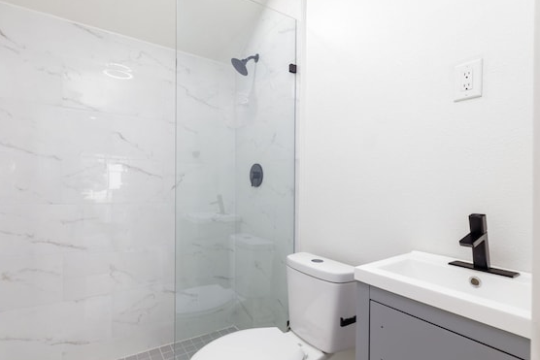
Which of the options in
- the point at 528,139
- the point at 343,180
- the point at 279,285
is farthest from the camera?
the point at 279,285

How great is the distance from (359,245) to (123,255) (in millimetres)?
1590

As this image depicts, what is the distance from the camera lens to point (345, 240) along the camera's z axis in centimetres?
142

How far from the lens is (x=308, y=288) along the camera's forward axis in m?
1.29

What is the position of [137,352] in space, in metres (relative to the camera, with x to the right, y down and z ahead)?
(-0.95, 1.24, 1.97)

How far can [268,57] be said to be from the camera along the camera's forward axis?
68.4 inches

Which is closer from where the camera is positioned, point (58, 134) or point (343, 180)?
point (343, 180)

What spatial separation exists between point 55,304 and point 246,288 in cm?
123

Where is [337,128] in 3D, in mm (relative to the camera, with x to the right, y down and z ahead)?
(337, -258, 1480)

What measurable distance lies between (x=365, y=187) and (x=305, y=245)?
1.81ft

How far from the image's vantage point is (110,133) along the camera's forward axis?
193 cm

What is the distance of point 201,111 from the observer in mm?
1532

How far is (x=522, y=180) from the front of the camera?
2.95 feet

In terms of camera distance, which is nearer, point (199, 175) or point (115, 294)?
point (199, 175)

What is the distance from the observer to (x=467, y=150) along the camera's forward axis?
1014mm

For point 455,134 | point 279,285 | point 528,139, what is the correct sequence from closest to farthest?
point 528,139 < point 455,134 < point 279,285

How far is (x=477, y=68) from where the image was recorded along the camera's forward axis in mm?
986

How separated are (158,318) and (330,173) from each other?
1.67 meters

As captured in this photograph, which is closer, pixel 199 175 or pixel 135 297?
pixel 199 175

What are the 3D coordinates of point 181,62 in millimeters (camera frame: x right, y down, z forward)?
(-467, -612, 1492)

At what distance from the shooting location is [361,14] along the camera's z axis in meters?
1.38

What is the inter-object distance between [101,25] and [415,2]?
187cm

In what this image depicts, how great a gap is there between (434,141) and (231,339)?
1164mm
